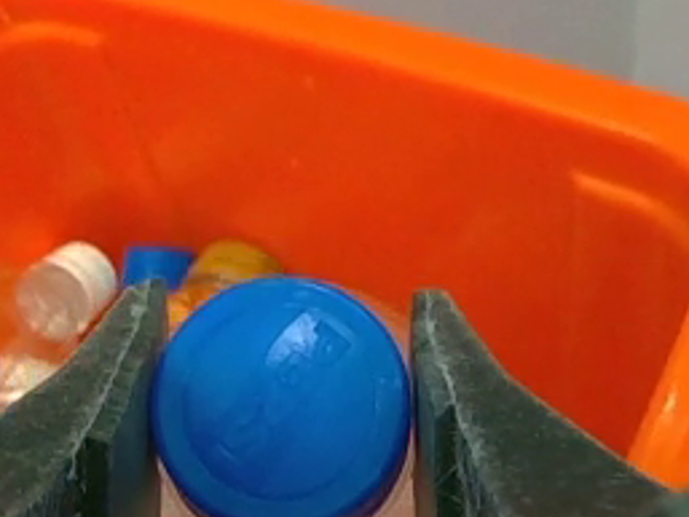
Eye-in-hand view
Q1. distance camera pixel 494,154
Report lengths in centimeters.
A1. 29.9 cm

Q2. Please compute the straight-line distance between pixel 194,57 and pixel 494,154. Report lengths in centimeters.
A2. 11.0 cm

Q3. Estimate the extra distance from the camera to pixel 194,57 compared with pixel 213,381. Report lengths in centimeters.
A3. 22.5 cm

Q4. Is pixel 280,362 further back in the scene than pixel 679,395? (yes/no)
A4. no

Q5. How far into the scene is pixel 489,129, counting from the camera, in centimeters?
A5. 29.5 cm

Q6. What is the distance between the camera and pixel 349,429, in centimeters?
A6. 12.1 cm

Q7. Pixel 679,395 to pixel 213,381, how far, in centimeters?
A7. 12.7 cm

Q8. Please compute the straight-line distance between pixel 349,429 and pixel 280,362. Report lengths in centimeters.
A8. 1.1 cm

